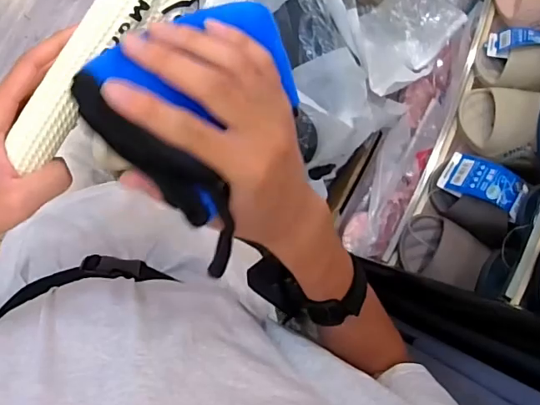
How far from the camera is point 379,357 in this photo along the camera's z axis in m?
0.48

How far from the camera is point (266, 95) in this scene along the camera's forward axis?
29.8 centimetres

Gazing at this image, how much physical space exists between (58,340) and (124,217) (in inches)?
9.18

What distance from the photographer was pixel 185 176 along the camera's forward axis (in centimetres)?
28.0

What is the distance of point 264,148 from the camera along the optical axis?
28.5 cm

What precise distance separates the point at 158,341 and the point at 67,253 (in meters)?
0.20

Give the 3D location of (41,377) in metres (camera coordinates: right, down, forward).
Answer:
(-0.135, 0.113, 0.285)

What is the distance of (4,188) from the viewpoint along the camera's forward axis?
28.4cm

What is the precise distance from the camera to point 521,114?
658 mm

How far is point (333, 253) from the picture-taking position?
0.40 m

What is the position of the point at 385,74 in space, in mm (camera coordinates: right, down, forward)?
(197, -197, 808)

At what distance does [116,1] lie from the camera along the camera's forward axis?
0.28m

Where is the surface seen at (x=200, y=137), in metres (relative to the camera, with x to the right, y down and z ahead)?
(-0.037, -0.034, 0.272)

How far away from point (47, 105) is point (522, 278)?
1.460 feet

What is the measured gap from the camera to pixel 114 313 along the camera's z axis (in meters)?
0.35
